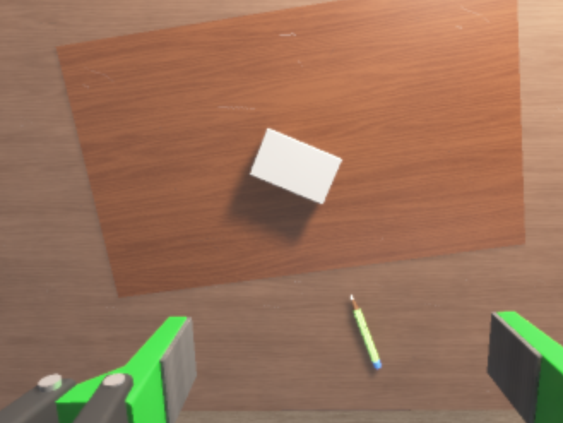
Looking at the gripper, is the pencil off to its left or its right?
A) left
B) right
B) right
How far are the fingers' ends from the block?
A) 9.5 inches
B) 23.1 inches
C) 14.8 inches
A) 9.5 inches
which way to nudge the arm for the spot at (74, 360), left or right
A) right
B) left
B) left
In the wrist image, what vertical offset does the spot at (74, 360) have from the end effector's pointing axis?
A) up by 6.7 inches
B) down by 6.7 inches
B) down by 6.7 inches
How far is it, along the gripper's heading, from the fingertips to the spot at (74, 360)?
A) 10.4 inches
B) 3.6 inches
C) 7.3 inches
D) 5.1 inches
A) 10.4 inches
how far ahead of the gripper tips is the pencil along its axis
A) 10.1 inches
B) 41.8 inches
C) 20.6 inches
A) 10.1 inches
